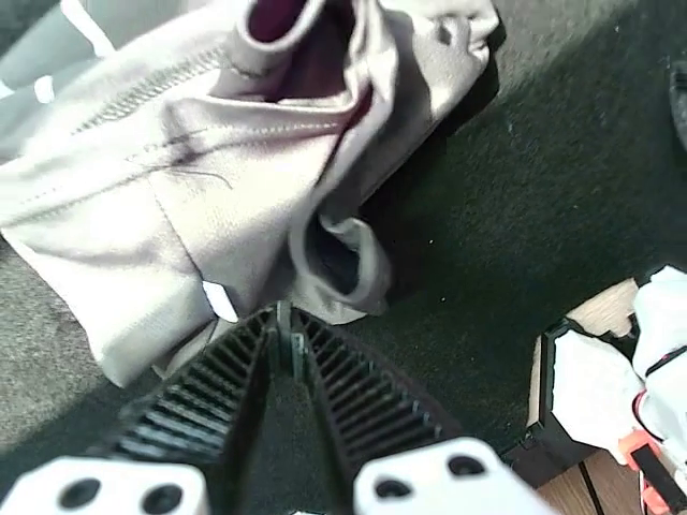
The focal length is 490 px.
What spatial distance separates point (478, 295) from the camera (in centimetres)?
22.6

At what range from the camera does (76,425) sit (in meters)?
0.242

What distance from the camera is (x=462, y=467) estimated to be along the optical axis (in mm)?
80

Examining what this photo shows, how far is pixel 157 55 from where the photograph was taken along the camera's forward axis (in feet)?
0.536

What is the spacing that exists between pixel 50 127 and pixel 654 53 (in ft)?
0.759

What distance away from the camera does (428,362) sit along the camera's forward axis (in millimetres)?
236

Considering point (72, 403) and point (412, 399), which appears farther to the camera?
point (72, 403)

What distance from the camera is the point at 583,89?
199 mm

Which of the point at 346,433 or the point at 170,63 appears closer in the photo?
the point at 346,433

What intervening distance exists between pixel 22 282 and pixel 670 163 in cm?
28.8

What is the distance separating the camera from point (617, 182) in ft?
0.694

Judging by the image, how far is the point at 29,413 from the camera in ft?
0.785

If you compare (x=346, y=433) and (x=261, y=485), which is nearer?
(x=346, y=433)

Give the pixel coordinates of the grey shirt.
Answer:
[141,205]

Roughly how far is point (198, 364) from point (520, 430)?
0.201 m

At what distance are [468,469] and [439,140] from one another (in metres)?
0.150

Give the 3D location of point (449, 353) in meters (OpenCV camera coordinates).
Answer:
(0.056, 0.050, 0.235)

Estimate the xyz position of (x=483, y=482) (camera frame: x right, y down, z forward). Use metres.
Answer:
(0.023, 0.035, 0.074)
